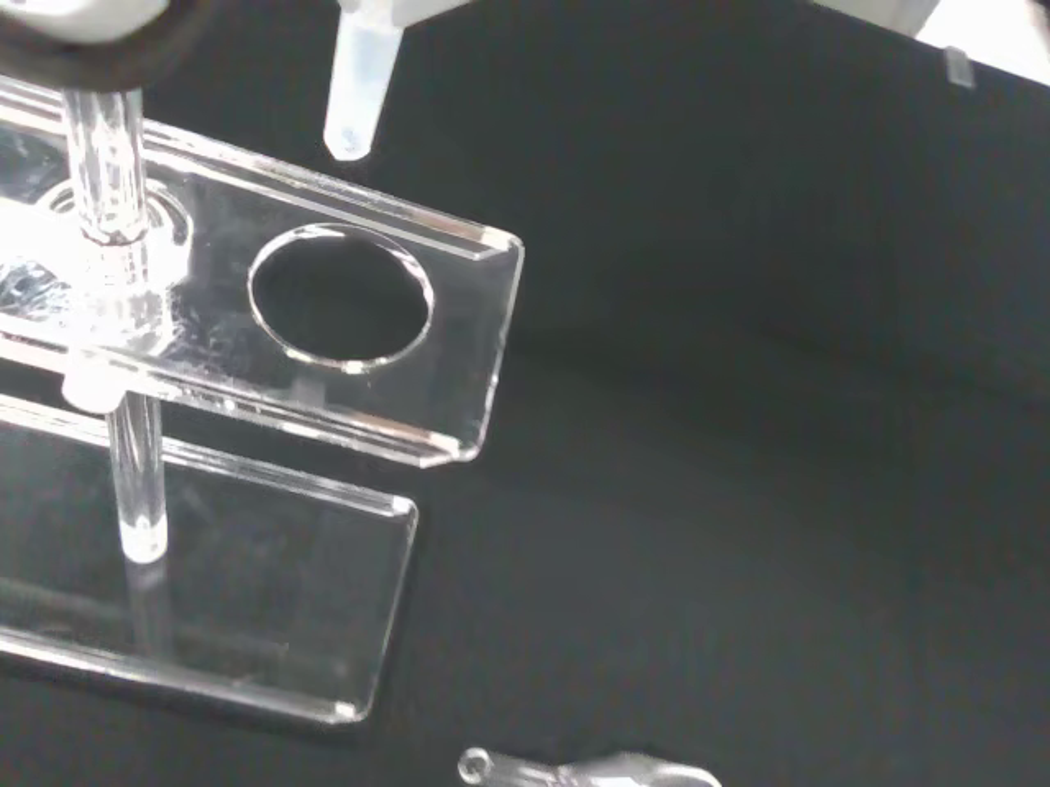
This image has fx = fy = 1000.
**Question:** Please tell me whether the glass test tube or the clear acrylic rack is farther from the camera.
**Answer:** clear acrylic rack

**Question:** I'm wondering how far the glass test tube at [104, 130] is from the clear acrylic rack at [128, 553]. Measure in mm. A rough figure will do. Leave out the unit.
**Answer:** 219

